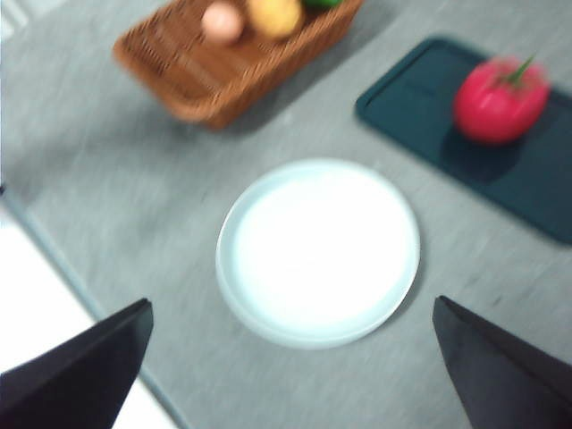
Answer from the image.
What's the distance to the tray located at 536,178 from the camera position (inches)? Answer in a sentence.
The z-distance from the camera to the tray located at 536,178 is 15.1 in.

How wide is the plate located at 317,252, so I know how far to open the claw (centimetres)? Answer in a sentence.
The width of the plate located at 317,252 is 18.8 cm.

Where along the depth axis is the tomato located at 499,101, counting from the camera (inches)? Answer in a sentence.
The camera is separated from the tomato located at 499,101 by 14.2 in.

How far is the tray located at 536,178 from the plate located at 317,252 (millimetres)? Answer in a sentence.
Going straight from the tray located at 536,178 to the plate located at 317,252 covers 219 mm.

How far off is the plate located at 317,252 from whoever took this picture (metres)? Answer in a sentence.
Seen from the camera, the plate located at 317,252 lies at a depth of 0.385 m.

